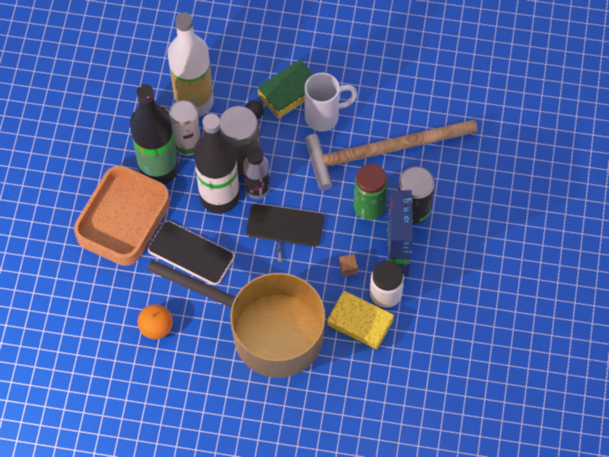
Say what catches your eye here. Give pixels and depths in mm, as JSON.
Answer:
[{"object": "hammer", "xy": [377, 148], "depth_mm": 3299}, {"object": "block", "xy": [348, 265], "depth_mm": 3192}]

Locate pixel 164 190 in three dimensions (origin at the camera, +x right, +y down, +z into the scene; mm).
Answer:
(-266, -71, 3250)

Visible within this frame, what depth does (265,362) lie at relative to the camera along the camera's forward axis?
3.060 m

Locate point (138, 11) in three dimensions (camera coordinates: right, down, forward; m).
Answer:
(-0.333, -0.436, 3.458)

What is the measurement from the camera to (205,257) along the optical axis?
126.92 inches

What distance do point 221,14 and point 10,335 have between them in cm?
78.5

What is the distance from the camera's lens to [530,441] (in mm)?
3079

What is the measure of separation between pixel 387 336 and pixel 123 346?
487 millimetres

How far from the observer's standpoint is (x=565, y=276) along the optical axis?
3.212m

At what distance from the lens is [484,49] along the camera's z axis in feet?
11.212

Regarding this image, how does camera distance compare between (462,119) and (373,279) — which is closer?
(373,279)

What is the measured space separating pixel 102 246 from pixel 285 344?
390 millimetres

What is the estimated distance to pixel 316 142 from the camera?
10.838ft

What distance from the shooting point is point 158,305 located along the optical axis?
3.139m

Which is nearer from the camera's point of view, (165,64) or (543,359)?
(543,359)

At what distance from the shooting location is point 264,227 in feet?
10.659

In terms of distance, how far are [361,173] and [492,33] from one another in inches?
18.94
